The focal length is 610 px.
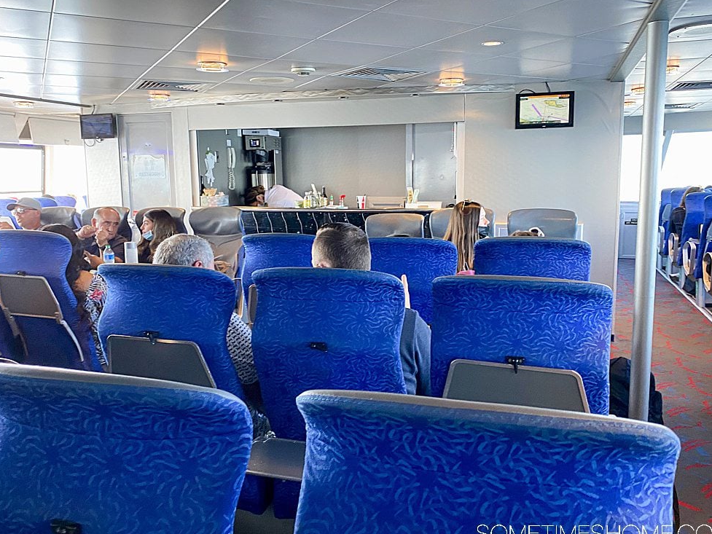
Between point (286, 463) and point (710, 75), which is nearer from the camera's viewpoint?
point (286, 463)

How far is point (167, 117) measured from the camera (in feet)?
30.6

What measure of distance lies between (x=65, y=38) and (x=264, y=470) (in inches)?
157

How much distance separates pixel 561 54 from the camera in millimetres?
5385

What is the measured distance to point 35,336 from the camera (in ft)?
12.0

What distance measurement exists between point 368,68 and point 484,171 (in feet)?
7.94

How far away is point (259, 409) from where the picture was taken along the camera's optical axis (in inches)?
100

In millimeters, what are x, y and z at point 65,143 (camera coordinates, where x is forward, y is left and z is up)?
(10283, 4936, 2090)

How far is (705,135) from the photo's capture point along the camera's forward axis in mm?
11930

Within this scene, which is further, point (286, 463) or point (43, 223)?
point (43, 223)

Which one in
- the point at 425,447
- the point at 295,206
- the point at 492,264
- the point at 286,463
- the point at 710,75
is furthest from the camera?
the point at 295,206

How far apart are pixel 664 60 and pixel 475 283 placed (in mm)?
2337

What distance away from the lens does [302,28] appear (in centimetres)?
430

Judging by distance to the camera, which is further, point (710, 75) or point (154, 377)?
point (710, 75)

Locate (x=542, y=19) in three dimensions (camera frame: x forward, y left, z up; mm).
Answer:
(4054, -1245, 1653)

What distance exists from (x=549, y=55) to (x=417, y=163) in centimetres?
414

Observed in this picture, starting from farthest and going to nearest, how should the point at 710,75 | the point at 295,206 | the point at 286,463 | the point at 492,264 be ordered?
1. the point at 295,206
2. the point at 710,75
3. the point at 492,264
4. the point at 286,463

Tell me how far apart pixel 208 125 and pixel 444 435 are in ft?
29.3

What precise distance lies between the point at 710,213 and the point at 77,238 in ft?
21.1

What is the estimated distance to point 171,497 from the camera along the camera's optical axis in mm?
940

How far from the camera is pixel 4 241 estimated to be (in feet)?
11.3

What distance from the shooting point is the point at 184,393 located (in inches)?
35.2

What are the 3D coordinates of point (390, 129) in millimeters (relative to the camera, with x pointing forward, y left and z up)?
(9777, -564, 2219)
